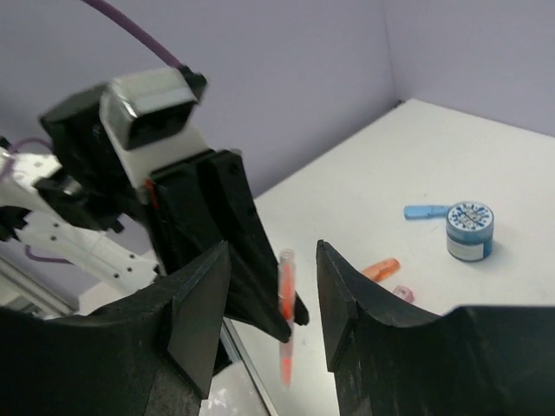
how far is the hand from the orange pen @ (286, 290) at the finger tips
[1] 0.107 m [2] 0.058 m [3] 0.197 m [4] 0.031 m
2
